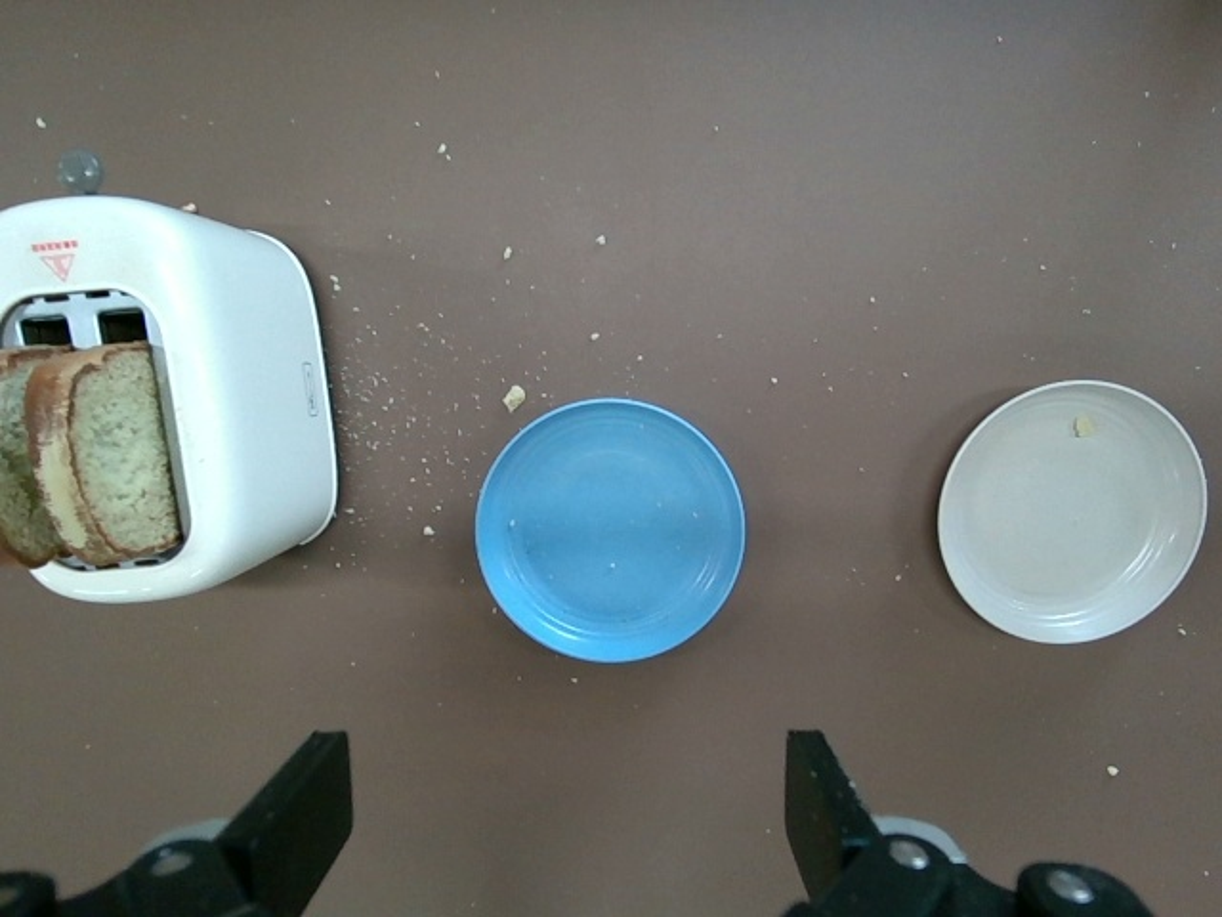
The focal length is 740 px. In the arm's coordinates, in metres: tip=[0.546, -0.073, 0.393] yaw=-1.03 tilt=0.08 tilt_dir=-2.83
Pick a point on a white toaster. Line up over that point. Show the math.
White toaster: at (96, 268)
Spot straight below the gripper: (613, 462)
Offset right in the image ≈ -0.266 m
Offset up in the image ≈ 0.132 m
Image right, in the arm's axes = (cos(yaw), sin(yaw)) = (cos(-1.03), sin(-1.03)) = (0.515, -0.857)
Image up, in the arm's axes = (-sin(yaw), cos(yaw)) = (0.857, 0.515)
Move = offset right * image right + offset up * image up = -0.266 * (0.515, -0.857) + 0.132 * (0.857, 0.515) = (-0.024, 0.296) m
New position = tip + move = (0.546, -0.073) + (-0.024, 0.296) = (0.522, 0.223) m
Length of the move = sqrt((-0.024)^2 + 0.296^2) = 0.297 m
Lined up already (within 0.02 m)? 0.297 >= 0.02, so no
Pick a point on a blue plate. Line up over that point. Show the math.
Blue plate: at (608, 516)
Spot straight below the gripper: (613, 462)
Offset right in the image ≈ -0.006 m
Offset up in the image ≈ -0.042 m
Image right, in the arm's axes = (cos(yaw), sin(yaw)) = (cos(-1.03), sin(-1.03)) = (0.515, -0.857)
Image up, in the arm's axes = (-sin(yaw), cos(yaw)) = (0.857, 0.515)
Move = offset right * image right + offset up * image up = -0.006 * (0.515, -0.857) + (-0.042) * (0.857, 0.515) = (-0.039, -0.016) m
New position = tip + move = (0.546, -0.073) + (-0.039, -0.016) = (0.507, -0.089) m
Length of the move = sqrt((-0.039)^2 + (-0.016)^2) = 0.042 m
Lined up already (within 0.02 m)? 0.042 >= 0.02, so no
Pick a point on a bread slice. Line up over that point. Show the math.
Bread slice: at (100, 453)
Spot straight below the gripper: (613, 462)
Offset right in the image ≈ -0.246 m
Offset up in the image ≈ 0.039 m
Image right, in the arm's axes = (cos(yaw), sin(yaw)) = (cos(-1.03), sin(-1.03)) = (0.515, -0.857)
Image up, in the arm's axes = (-sin(yaw), cos(yaw)) = (0.857, 0.515)
Move = offset right * image right + offset up * image up = -0.246 * (0.515, -0.857) + 0.039 * (0.857, 0.515) = (-0.093, 0.231) m
New position = tip + move = (0.546, -0.073) + (-0.093, 0.231) = (0.453, 0.158) m
Length of the move = sqrt((-0.093)^2 + 0.231^2) = 0.249 m
Lined up already (within 0.02 m)? 0.249 >= 0.02, so no
